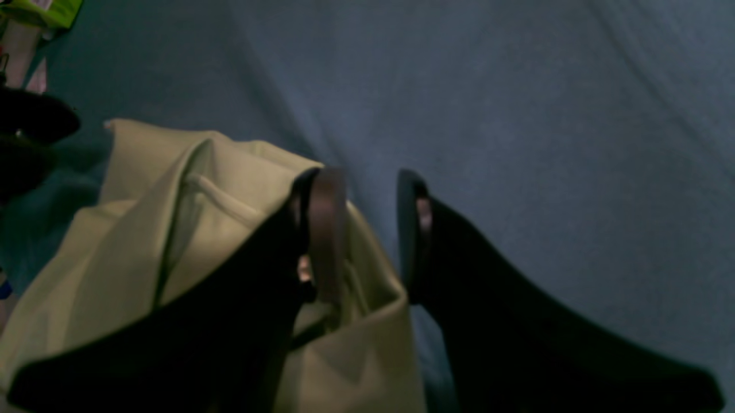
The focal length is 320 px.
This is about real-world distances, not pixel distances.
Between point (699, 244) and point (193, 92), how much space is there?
0.302 meters

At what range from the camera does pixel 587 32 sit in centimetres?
12.7

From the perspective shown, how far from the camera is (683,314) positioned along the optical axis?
102 millimetres

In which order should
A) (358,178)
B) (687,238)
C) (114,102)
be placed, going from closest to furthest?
(687,238) → (358,178) → (114,102)

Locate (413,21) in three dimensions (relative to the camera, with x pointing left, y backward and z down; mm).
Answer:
(-24, -164, -97)

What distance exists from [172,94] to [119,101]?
3.37 inches

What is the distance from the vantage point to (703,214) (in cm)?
10.3

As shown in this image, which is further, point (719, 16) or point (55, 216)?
point (55, 216)

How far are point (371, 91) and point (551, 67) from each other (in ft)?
0.277

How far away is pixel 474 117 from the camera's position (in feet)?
0.467

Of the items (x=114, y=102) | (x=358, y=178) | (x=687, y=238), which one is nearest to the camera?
(x=687, y=238)

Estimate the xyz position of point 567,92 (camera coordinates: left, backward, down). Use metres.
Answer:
(-0.081, -0.127, -0.047)

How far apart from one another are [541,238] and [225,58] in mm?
239

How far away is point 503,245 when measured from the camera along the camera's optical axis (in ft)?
0.423

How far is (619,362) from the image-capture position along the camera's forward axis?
0.149ft

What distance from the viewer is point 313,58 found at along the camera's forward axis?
192mm

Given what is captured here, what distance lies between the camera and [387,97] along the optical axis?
0.164 meters

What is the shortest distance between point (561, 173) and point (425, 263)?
0.079 m

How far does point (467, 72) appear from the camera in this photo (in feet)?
0.482

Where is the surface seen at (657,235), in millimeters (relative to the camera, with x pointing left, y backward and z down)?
(-100, -108, 10)

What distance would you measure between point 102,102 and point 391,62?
0.317 m

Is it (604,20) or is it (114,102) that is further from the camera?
(114,102)
